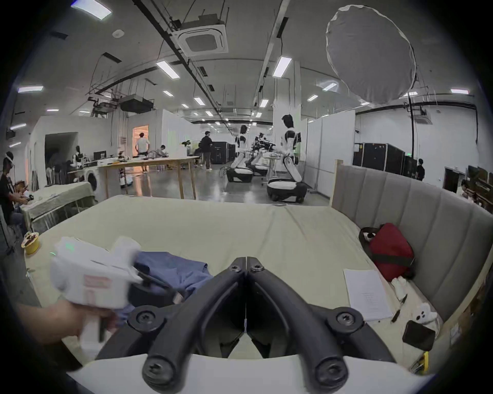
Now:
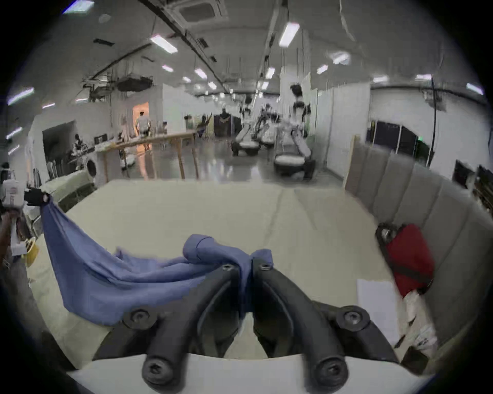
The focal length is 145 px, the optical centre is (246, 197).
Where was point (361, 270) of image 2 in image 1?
[347, 264]
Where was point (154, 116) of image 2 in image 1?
[153, 139]
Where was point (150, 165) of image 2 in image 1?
[146, 186]
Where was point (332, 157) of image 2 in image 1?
[321, 180]
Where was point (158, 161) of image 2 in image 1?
[154, 183]
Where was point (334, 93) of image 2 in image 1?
[322, 122]
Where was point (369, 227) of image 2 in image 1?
[353, 233]
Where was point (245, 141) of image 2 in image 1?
[240, 168]
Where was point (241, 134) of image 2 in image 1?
[236, 161]
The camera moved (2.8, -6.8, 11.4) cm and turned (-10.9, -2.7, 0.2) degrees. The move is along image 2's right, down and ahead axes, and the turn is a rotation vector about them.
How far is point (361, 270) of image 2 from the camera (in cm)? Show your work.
Same point in image 1: (347, 264)
Lens distortion: too large to triangulate
Estimated depth ≈ 33.3 cm
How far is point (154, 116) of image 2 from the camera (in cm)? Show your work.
Same point in image 1: (153, 139)
Lens distortion: too large to triangulate
Estimated depth ≈ 518.3 cm
